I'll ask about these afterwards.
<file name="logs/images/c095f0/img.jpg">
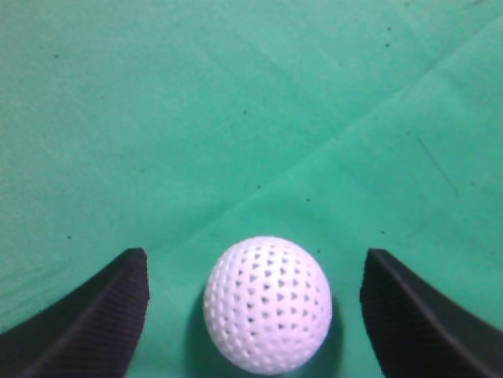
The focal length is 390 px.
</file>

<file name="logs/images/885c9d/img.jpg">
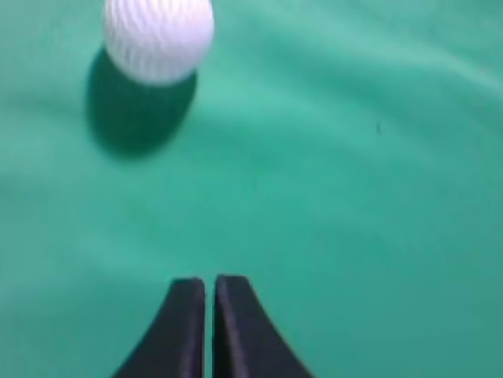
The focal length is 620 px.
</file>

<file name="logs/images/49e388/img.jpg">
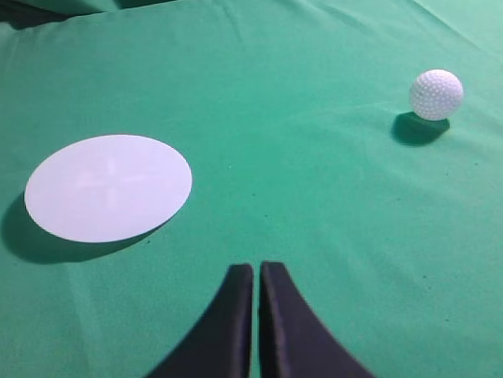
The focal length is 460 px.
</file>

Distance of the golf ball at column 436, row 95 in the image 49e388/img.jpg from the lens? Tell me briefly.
Close to 0.351 meters.
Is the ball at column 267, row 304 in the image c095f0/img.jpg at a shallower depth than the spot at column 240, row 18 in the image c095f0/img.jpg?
Yep
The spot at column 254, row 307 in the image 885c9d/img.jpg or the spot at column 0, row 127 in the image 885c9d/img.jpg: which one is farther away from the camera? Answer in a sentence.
The spot at column 0, row 127 in the image 885c9d/img.jpg is more distant.
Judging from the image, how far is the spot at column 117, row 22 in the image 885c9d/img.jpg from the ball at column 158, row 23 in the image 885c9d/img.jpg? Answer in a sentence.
It comes to 0.013 meters.
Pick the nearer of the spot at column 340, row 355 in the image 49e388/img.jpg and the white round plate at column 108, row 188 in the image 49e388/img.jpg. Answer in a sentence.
The spot at column 340, row 355 in the image 49e388/img.jpg is closest.
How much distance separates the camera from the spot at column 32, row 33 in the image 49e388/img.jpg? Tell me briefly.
About 0.600 meters from the camera.
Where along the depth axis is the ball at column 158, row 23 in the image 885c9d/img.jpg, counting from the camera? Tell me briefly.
0.204 meters or so.
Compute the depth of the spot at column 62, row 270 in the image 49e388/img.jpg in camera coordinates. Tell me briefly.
Depth: 0.295 meters.
